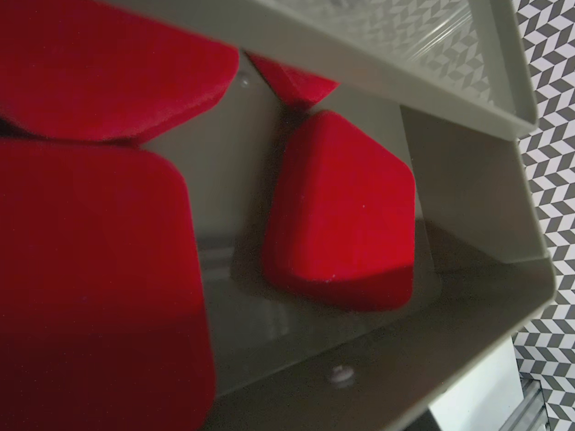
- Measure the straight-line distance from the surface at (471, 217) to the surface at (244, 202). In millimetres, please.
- 114 millimetres
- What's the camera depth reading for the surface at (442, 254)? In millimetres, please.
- 157 millimetres
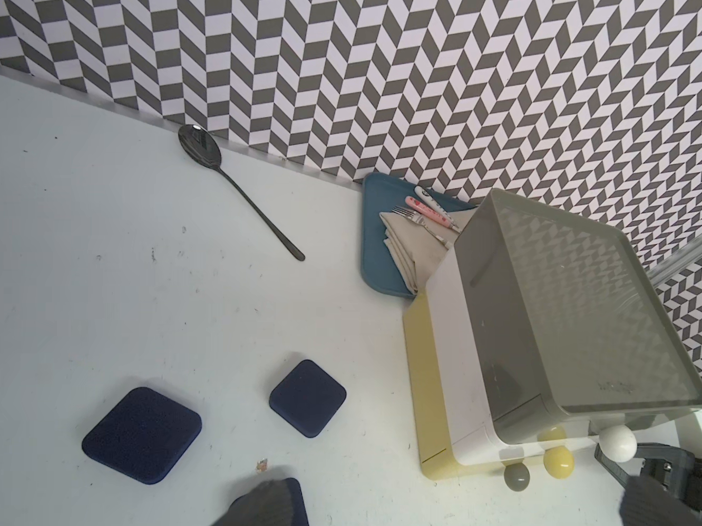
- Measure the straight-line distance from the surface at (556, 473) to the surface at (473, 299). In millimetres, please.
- 179 millimetres
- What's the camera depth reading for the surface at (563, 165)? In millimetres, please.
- 555 millimetres
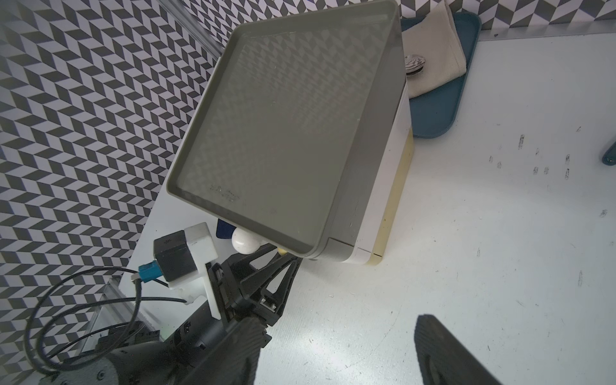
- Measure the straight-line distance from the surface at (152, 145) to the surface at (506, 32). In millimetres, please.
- 835 millimetres
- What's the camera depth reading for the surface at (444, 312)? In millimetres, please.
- 284 millimetres
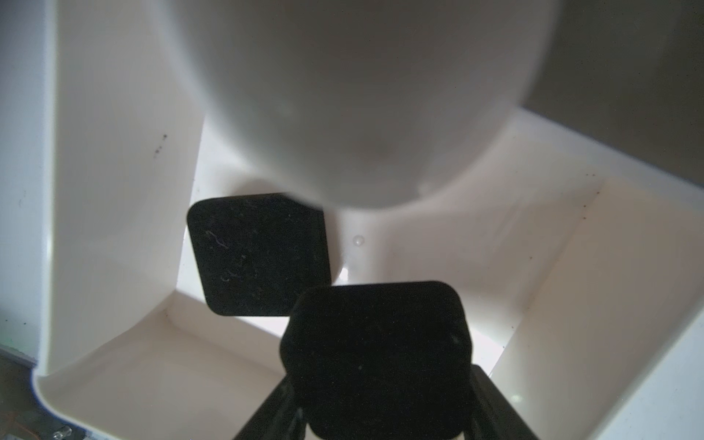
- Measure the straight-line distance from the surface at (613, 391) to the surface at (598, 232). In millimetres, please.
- 60 millimetres
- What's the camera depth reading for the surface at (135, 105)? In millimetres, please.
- 94 millimetres
